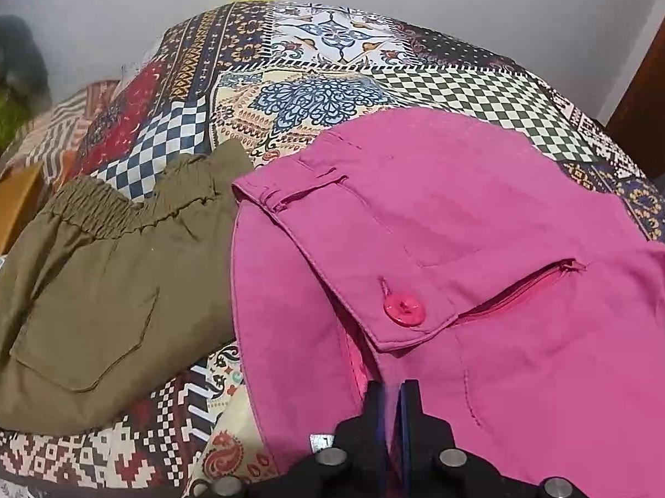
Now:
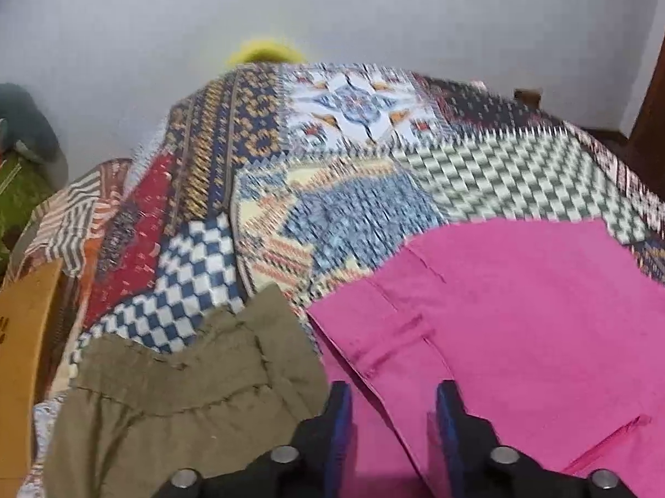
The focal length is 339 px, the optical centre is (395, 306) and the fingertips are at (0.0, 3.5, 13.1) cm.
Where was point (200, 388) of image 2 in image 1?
[152, 212]
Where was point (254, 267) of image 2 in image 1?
[222, 130]
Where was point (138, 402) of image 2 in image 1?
[93, 227]
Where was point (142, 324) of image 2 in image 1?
[112, 183]
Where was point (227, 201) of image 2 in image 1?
[208, 88]
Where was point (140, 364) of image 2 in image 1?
[104, 199]
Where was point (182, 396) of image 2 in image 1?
[134, 221]
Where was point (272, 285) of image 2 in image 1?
[235, 139]
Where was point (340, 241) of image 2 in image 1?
[300, 109]
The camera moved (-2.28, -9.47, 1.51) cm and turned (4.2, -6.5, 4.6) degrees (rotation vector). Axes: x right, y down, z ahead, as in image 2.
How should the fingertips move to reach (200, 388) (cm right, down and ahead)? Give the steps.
Same point in image 1: (152, 212)
Lens distortion: too large to triangulate
Depth by eye ≈ 19.5 cm
Right of the camera ≈ -13.1 cm
Down from the camera ≈ 5.5 cm
From the fingertips = (right, down, depth) - fingertips = (-13.1, 5.5, 19.5) - (0.0, 3.5, 13.1) = (-13.1, 2.0, 6.4) cm
If I closed now, would that point be between the fingertips? no
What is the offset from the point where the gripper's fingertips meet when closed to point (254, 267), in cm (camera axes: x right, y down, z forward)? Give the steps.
Same point in image 1: (222, 130)
Lens distortion: too large to triangulate
Depth by eye ≈ 25.6 cm
Right of the camera ≈ -11.4 cm
Down from the camera ≈ -3.1 cm
From the fingertips = (right, down, depth) - fingertips = (-11.4, -3.1, 25.6) - (0.0, 3.5, 13.1) = (-11.4, -6.6, 12.5) cm
If I closed now, would that point be between the fingertips? no
